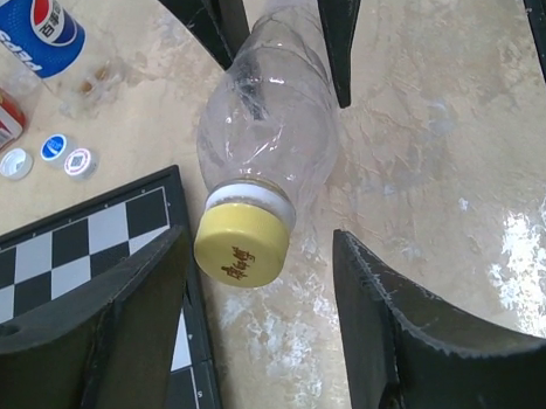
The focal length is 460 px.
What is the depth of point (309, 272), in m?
0.328
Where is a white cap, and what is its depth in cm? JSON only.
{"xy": [16, 161], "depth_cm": 45.3}
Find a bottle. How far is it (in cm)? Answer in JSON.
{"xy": [269, 118], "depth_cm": 16.6}
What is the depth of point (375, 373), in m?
0.089
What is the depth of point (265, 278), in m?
0.147
